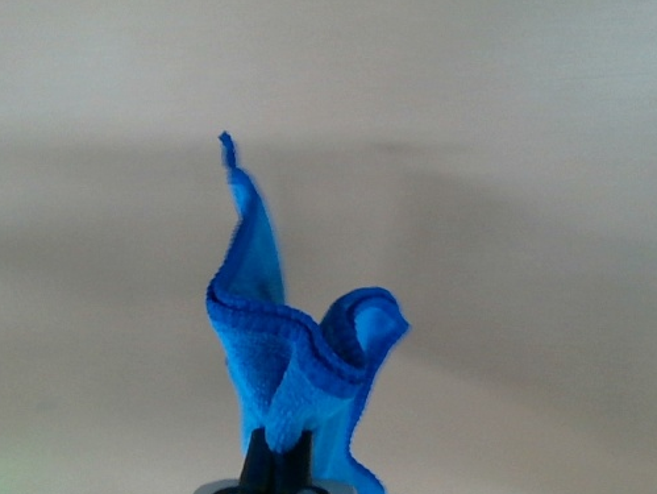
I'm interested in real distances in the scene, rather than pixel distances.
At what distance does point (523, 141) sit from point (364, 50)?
0.127m

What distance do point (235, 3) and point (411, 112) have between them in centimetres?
15.2

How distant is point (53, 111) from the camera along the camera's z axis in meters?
0.439

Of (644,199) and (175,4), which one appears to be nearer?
(644,199)

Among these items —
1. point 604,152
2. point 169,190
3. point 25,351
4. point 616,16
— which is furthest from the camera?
point 25,351

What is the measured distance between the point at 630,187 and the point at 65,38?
44.4 cm

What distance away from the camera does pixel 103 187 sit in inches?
17.63

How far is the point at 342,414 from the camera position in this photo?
5.72 inches

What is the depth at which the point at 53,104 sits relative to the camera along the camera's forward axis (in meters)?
0.438

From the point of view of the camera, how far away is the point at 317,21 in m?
0.367

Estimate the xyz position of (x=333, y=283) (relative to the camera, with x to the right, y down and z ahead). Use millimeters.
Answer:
(4, 31, 418)

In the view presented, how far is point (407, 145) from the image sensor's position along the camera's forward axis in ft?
1.231

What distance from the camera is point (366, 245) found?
40.3 centimetres

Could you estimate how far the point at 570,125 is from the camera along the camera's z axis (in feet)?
1.133

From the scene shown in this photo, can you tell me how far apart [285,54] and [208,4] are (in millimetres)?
69

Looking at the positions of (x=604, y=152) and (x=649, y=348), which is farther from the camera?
(x=649, y=348)

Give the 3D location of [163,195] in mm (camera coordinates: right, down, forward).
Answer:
(-141, -44, 434)

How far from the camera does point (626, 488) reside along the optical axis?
15.88 inches

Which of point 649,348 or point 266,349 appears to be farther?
point 649,348

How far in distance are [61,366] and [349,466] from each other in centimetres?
47.0

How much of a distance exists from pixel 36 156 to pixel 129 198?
0.101 m

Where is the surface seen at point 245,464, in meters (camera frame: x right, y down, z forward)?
(-0.023, 0.059, 0.135)

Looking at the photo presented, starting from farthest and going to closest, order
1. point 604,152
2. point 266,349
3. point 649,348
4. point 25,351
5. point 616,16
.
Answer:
1. point 25,351
2. point 649,348
3. point 604,152
4. point 616,16
5. point 266,349
